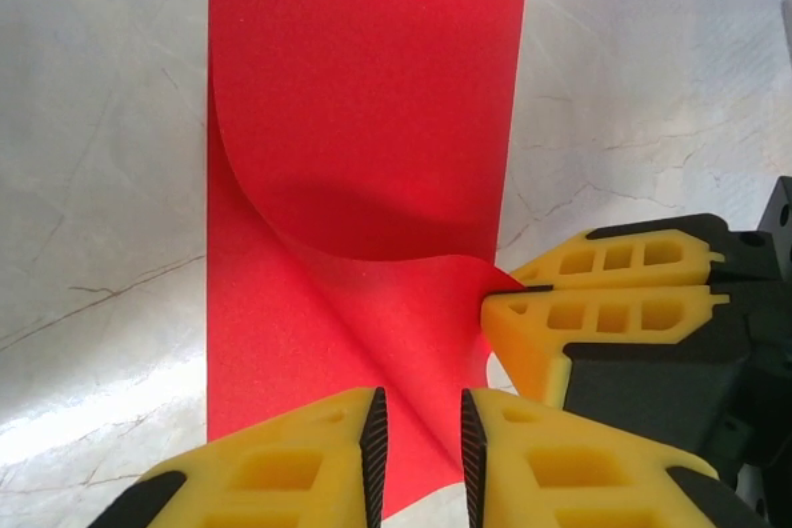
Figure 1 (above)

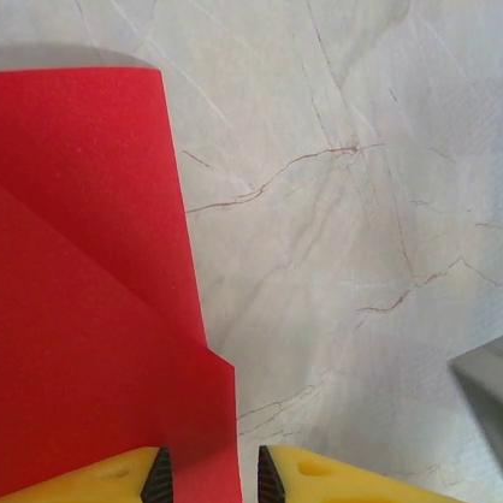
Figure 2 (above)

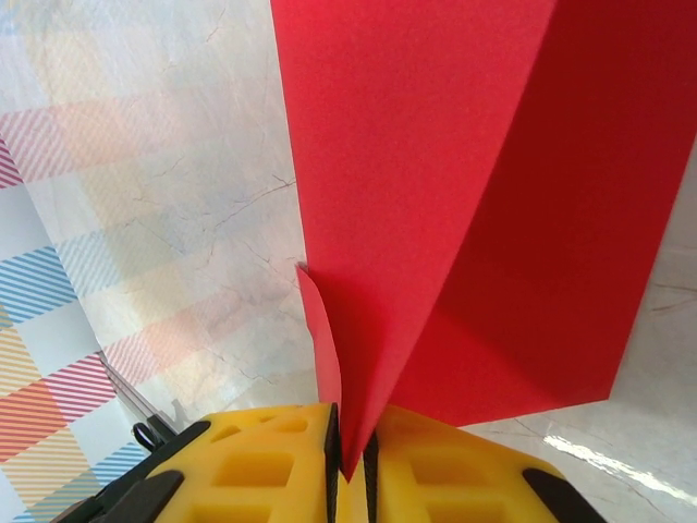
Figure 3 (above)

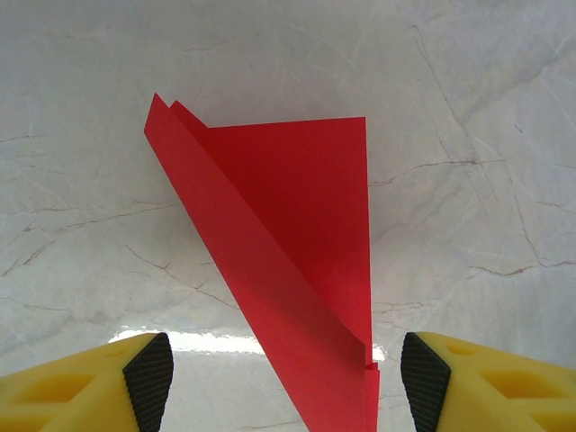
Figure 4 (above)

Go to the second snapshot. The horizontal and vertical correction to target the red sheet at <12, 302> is 30 mm left and 40 mm up.
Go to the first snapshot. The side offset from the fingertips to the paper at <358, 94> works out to 16 mm left.
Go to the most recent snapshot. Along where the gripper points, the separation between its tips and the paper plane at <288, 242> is 48 mm.
